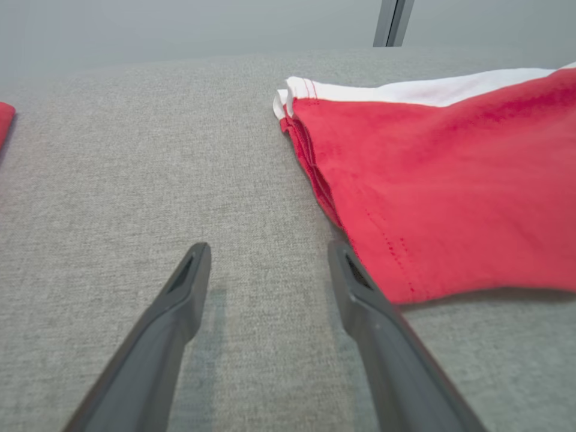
1. How far does the spot at (x=285, y=201) lie from the point of view of this shot? A rough figure will do. Use a full sentence.
The distance between the lens and the spot at (x=285, y=201) is 15 cm.
2. Tell me the distance from the viewpoint to the spot at (x=155, y=356). A rough figure will do. Use a full sentence.
The range from the camera to the spot at (x=155, y=356) is 6 cm.
3. Report the depth value at the spot at (x=420, y=171). A rough figure will do. Use a full sentence.
Relative to the camera, the spot at (x=420, y=171) sits at a depth of 16 cm.
4. Report the depth value at the spot at (x=395, y=152). A rough figure will do. Use a full sentence.
The scene depth at the spot at (x=395, y=152) is 16 cm.
5. Is the spot at (x=438, y=156) further back in the scene than the spot at (x=302, y=273)?
yes
6. How long would a straight line from the spot at (x=302, y=273) to the spot at (x=420, y=171) be? A rough figure will do. Use a full sentence.
The real-world distance between the spot at (x=302, y=273) and the spot at (x=420, y=171) is approximately 9 cm.
7. Camera-to-spot at (x=443, y=55) range? A rough figure will do. Use a full sentence.
The depth of the spot at (x=443, y=55) is 30 cm.
8. Using depth, how far is the spot at (x=395, y=152) from the spot at (x=155, y=356)? A rough figure will do. Use a full sentence.
The straight-line distance between the spot at (x=395, y=152) and the spot at (x=155, y=356) is 15 cm.
